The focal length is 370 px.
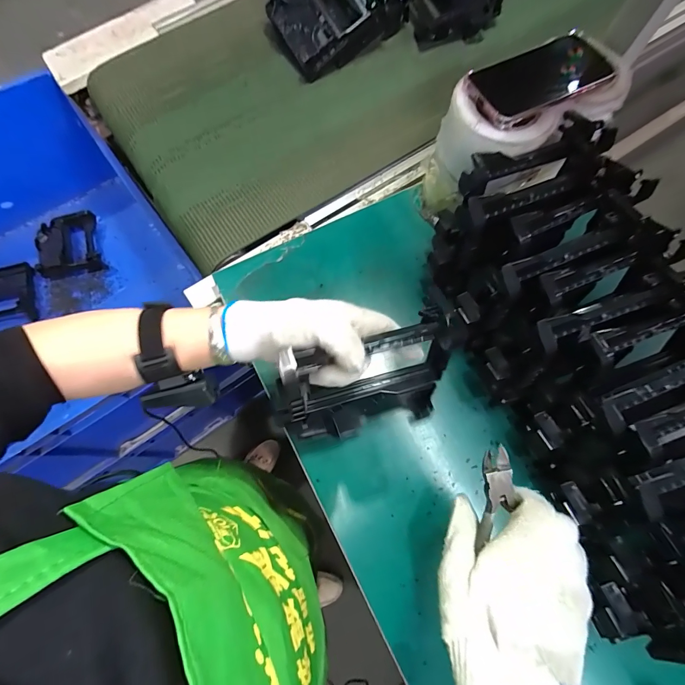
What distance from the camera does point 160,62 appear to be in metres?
0.680

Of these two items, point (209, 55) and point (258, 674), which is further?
point (209, 55)

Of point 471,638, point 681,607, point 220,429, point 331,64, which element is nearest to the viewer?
point 471,638

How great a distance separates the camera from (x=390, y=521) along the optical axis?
42.5 centimetres

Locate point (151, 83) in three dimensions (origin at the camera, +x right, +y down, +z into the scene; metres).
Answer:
(-0.350, -0.474, 0.674)

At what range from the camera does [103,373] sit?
0.322 meters

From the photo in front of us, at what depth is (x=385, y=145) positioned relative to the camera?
610mm

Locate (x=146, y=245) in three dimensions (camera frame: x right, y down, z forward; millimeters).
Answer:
(-581, -287, 1090)

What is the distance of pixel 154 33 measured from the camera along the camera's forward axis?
70.5cm

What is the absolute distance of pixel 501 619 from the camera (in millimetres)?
243

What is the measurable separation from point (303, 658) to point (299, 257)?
0.448 metres

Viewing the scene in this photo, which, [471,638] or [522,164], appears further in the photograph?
[522,164]

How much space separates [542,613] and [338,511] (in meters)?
0.234

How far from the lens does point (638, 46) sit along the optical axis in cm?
43.1

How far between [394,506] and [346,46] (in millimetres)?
722

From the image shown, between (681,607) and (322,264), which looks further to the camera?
(322,264)

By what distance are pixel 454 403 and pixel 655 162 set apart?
6.790 feet

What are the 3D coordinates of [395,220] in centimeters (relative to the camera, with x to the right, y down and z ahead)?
(7.8, -17.9, 53.9)

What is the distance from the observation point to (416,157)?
1.986 feet

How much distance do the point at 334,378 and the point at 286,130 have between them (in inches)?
19.51

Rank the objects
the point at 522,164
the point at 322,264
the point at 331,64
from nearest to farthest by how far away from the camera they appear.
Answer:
1. the point at 522,164
2. the point at 322,264
3. the point at 331,64

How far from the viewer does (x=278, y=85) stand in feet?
2.116

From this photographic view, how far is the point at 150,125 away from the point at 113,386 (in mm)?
513
